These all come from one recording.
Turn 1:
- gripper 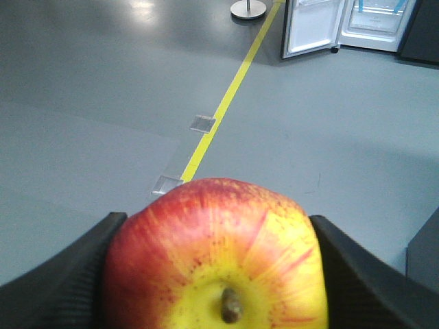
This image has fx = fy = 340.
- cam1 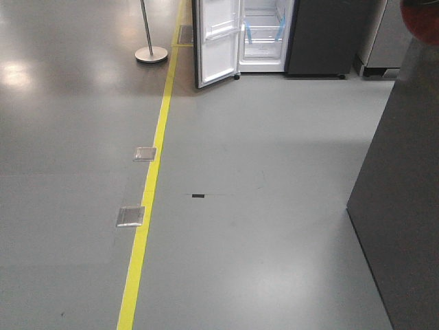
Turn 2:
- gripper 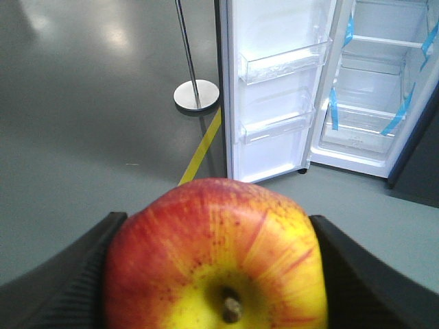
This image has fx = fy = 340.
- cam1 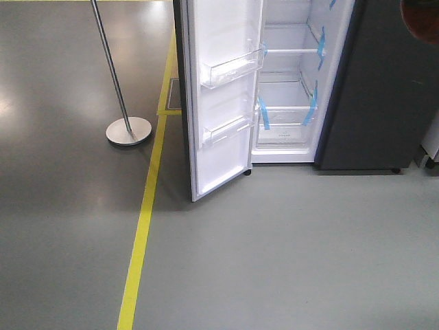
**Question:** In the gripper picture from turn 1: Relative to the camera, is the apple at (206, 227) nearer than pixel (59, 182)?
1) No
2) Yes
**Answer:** 2) Yes

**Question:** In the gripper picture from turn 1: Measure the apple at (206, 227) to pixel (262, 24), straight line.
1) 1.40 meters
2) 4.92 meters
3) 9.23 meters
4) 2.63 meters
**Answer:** 4) 2.63 meters

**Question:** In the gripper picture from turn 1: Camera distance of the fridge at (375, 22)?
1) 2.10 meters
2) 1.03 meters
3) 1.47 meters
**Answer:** 1) 2.10 meters

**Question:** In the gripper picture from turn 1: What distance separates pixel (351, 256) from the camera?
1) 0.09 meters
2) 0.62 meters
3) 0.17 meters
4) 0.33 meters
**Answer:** 1) 0.09 meters

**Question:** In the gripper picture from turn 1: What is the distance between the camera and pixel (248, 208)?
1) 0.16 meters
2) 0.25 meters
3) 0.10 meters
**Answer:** 3) 0.10 meters

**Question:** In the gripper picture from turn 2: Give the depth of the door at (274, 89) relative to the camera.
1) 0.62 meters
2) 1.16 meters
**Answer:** 2) 1.16 meters

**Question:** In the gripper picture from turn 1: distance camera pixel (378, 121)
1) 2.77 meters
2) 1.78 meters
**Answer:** 2) 1.78 meters

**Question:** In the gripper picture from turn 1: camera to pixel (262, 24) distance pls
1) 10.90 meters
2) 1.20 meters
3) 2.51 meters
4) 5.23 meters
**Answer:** 3) 2.51 meters

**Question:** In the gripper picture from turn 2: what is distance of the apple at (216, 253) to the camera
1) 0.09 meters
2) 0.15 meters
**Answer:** 1) 0.09 meters

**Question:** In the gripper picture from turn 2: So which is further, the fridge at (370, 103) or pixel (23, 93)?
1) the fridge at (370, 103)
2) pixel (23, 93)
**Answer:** 2) pixel (23, 93)

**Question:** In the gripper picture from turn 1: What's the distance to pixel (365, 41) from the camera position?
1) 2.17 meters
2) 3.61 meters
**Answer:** 1) 2.17 meters

